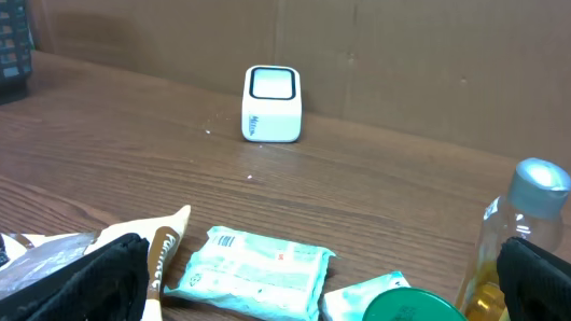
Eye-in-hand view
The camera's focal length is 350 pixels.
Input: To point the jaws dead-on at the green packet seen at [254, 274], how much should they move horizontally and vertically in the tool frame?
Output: left by 6.4 centimeters; down by 15.8 centimeters
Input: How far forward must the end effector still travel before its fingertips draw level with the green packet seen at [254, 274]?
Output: 13.7 centimeters
